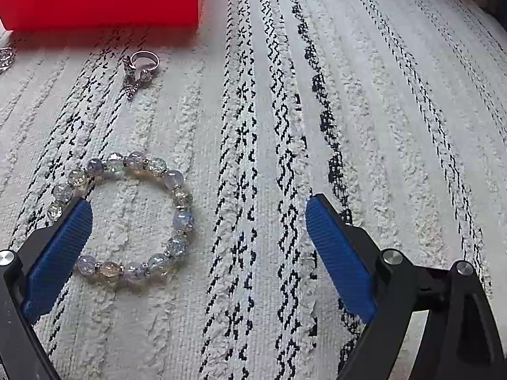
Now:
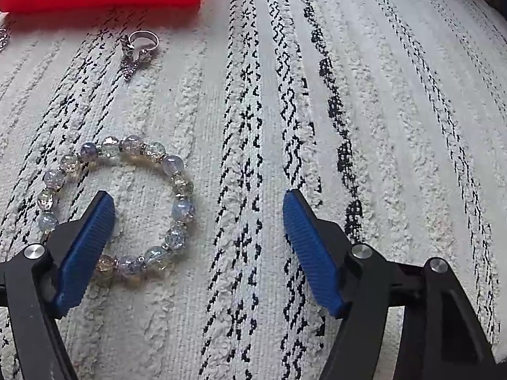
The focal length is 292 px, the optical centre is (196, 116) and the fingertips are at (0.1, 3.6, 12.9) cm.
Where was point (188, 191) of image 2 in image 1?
[188, 202]
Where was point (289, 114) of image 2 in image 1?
[282, 129]
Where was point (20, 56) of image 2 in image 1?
[26, 74]
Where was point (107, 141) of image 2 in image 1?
[112, 157]
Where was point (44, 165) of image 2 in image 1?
[53, 180]
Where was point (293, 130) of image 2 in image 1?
[286, 144]
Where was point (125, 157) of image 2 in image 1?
[129, 172]
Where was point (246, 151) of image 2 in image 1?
[241, 165]
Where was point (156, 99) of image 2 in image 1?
[157, 116]
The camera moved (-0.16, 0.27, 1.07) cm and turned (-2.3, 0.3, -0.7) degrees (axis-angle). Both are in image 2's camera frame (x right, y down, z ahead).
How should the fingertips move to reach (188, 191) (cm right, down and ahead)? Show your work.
Match in image 1: (188, 202)
Lens distortion: small
With the camera's turn undone = (188, 202) rotated by (2.3, -0.3, 0.7) degrees = (186, 189)
Parallax in x = 186 - 188 = -2 px, too small to triangulate
Estimated depth ≈ 12.5 cm
Right of the camera = (x - centre x) * depth / focal length = (188 - 196) * 12.5 / 292 = -0.3 cm
Down from the camera = (y - centre y) * depth / focal length = (191 - 116) * 12.5 / 292 = 3.2 cm
Offset = (right, down, depth) - fingertips = (-0.3, 3.2, 12.5) - (0.1, 3.6, 12.9) = (-0.4, -0.4, -0.4) cm
Between the fingers? yes
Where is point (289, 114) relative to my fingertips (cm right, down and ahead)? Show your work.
Match in image 1: (282, 129)
Lens distortion: small
With the camera's turn undone = (282, 129) rotated by (2.3, -0.3, 0.7) degrees = (280, 118)
Parallax in x = 280 - 289 = -9 px, too small to triangulate
Estimated depth ≈ 15.6 cm
Right of the camera = (x - centre x) * depth / focal length = (289 - 196) * 15.6 / 292 = 5.0 cm
Down from the camera = (y - centre y) * depth / focal length = (114 - 116) * 15.6 / 292 = -0.1 cm
Offset = (right, down, depth) - fingertips = (5.0, -0.1, 15.6) - (0.1, 3.6, 12.9) = (4.9, -3.7, 2.7) cm
Between the fingers? no
